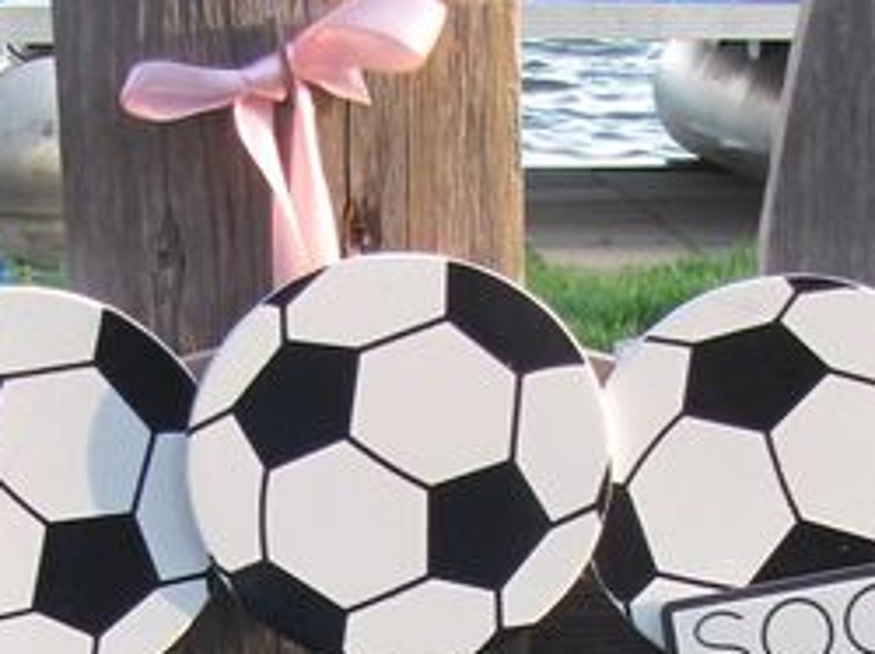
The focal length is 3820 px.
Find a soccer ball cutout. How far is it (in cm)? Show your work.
Position in the image: (400, 459)
Edges: (194, 487), (600, 435)
Apparent size = sqrt((600 - 194)^2 + (487 - 435)^2) = 409 px
Real size ≈ 10.3 cm
Depth = focal length * real size / apparent size = 3820 * 10.3 / 409 = 96.2 cm
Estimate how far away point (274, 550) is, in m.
0.970
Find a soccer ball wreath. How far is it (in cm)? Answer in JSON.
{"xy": [362, 564], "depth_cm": 97.3}
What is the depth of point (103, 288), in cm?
99.9
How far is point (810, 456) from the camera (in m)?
0.983
